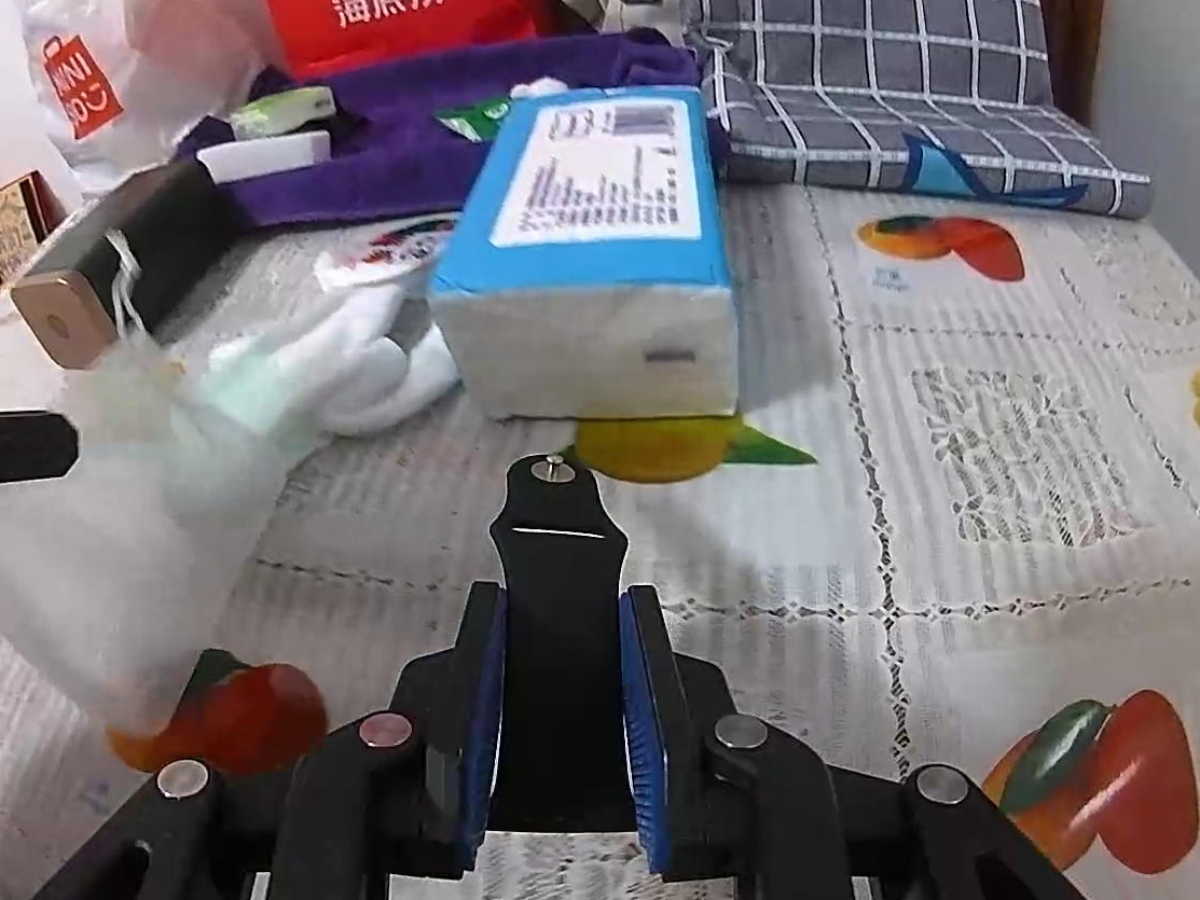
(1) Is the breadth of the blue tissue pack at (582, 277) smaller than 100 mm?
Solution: Yes
